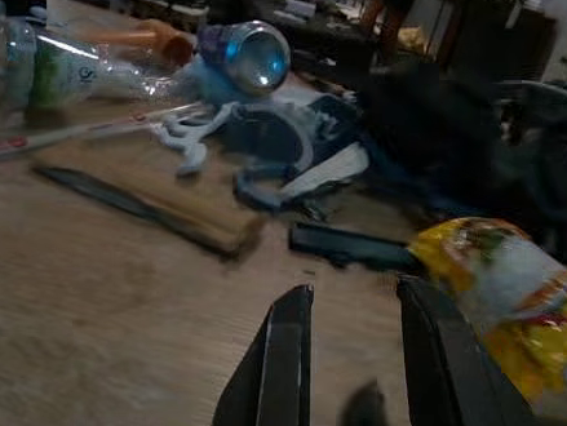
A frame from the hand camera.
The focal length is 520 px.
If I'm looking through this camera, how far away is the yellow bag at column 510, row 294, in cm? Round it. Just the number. 24
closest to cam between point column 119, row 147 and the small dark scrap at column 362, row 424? small dark scrap at column 362, row 424
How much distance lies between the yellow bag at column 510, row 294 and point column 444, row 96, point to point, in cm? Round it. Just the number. 16
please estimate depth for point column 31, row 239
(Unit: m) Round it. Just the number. 0.27
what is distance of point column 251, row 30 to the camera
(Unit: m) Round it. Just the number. 0.45
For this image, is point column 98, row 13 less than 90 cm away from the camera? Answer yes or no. yes
